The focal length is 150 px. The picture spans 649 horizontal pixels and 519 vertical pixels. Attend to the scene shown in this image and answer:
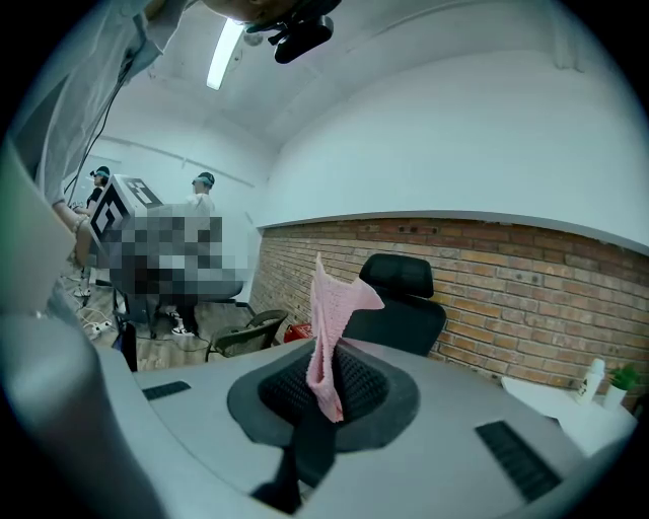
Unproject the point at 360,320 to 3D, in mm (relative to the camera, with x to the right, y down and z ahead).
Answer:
(178, 354, 799)

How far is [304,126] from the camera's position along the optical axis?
2.395 meters

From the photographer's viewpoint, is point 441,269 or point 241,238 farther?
point 241,238

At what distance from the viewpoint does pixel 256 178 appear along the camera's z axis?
2635 mm

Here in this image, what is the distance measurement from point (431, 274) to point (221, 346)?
1221 millimetres

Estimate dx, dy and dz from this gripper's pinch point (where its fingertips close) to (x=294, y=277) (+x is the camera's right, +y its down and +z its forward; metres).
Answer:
(-0.371, 0.177, 1.575)

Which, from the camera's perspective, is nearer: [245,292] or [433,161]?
[433,161]

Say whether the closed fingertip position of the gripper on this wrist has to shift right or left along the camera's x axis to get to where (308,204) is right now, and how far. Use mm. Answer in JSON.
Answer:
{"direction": "left", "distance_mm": 198}

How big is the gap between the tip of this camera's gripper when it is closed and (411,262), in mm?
730

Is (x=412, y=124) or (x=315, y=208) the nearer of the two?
(x=412, y=124)

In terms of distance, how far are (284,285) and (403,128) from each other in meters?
1.948

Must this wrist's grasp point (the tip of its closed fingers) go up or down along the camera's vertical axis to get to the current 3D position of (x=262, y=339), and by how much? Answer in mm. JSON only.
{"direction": "down", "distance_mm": 465}

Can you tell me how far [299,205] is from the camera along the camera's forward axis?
1.684 m

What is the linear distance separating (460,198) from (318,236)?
123.2 centimetres

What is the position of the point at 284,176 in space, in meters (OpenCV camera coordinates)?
(-0.715, -1.305, 2.278)

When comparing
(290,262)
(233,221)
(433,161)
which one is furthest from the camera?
(233,221)

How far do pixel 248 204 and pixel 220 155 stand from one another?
3.498 ft

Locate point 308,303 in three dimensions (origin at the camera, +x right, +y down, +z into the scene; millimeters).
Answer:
(-184, 443, 1402)

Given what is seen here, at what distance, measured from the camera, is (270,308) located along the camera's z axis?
1.902 metres

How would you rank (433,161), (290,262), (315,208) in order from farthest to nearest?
(290,262), (315,208), (433,161)

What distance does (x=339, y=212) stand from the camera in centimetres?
120.3

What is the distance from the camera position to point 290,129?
248.9cm

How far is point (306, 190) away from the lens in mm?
1656

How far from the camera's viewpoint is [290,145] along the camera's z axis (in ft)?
8.499

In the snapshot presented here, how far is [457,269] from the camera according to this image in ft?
2.190

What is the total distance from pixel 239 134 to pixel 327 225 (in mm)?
2838

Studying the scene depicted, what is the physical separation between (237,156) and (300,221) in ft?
7.093
